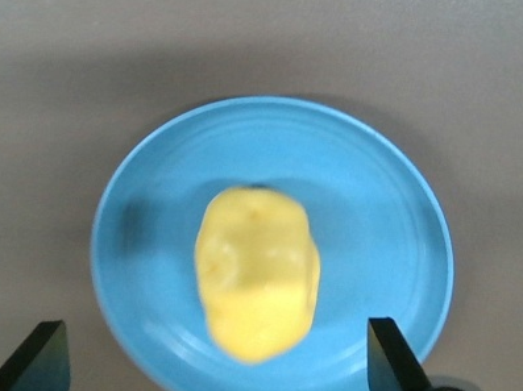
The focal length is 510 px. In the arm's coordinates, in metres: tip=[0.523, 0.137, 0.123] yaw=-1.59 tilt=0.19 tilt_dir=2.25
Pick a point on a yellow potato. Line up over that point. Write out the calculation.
Yellow potato: at (257, 270)
Spot straight below the gripper: (251, 234)
Error right in the picture ≈ 0.003 m
Error up in the picture ≈ -0.015 m
Picture right, in the arm's axes = (cos(yaw), sin(yaw)) = (cos(-1.59), sin(-1.59)) = (-0.019, -1.000)
Picture up, in the arm's axes = (-sin(yaw), cos(yaw)) = (1.000, -0.019)
Move = error right × picture right + error up × picture up = 0.003 × (-0.019, -1.000) + (-0.015) × (1.000, -0.019) = (-0.015, -0.003) m
New position = tip + move = (0.523, 0.137) + (-0.015, -0.003) = (0.508, 0.134) m
Length of the move = √((-0.015)² + (-0.003)²) = 0.015 m
Lined up already (within 0.02 m)? 0.015 < 0.02, so yes
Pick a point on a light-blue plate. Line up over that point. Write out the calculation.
Light-blue plate: at (387, 211)
Spot straight below the gripper: (251, 234)
Error right in the picture ≈ 0.067 m
Error up in the picture ≈ -0.001 m
Picture right, in the arm's axes = (cos(yaw), sin(yaw)) = (cos(-1.59), sin(-1.59)) = (-0.019, -1.000)
Picture up, in the arm's axes = (-sin(yaw), cos(yaw)) = (1.000, -0.019)
Move = error right × picture right + error up × picture up = 0.067 × (-0.019, -1.000) + (-0.001) × (1.000, -0.019) = (-0.002, -0.067) m
New position = tip + move = (0.523, 0.137) + (-0.002, -0.067) = (0.521, 0.070) m
Length of the move = √((-0.002)² + (-0.067)²) = 0.067 m
Lined up already (within 0.02 m)? 0.067 ≥ 0.02, so no
